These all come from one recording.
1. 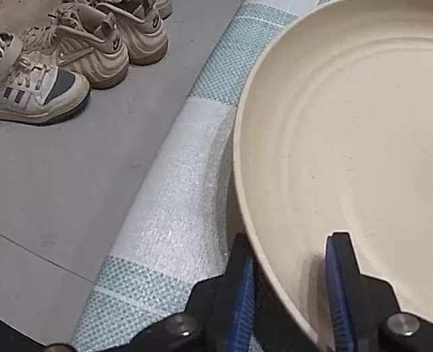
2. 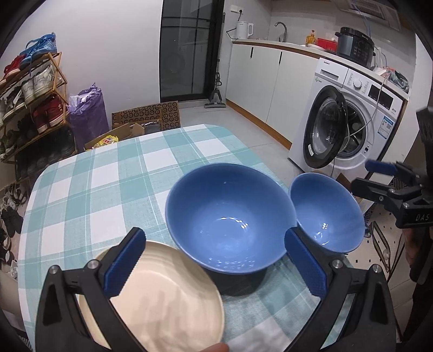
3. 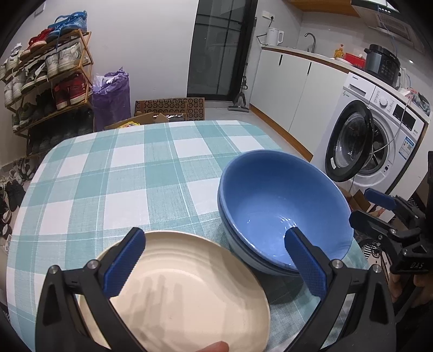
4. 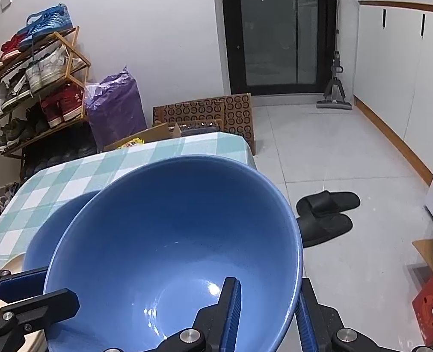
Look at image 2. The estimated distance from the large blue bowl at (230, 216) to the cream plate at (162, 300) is 18 cm.
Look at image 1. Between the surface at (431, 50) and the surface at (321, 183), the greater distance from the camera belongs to the surface at (431, 50).
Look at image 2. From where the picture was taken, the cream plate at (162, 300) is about 18 cm away.
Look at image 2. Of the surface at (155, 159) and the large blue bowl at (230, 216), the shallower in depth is the large blue bowl at (230, 216).
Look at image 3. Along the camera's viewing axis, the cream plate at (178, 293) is 15 cm out.
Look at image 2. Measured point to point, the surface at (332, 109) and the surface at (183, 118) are 136 cm apart.
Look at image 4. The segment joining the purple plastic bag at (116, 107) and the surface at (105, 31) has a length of 45 cm.
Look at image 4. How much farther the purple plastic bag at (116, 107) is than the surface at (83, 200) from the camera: 76 cm.
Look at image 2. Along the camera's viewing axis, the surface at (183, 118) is 161 cm out.
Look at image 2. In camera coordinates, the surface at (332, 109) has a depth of 72 cm.
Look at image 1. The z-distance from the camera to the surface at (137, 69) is 79 cm.
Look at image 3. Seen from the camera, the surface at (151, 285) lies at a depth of 15 cm.
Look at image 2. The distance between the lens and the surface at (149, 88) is 96 cm.
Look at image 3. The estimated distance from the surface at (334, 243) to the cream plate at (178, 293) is 19 cm.
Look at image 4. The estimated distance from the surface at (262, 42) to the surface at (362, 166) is 114 cm.
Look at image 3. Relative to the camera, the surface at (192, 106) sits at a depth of 109 cm.
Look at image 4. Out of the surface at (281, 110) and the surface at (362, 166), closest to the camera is the surface at (362, 166).
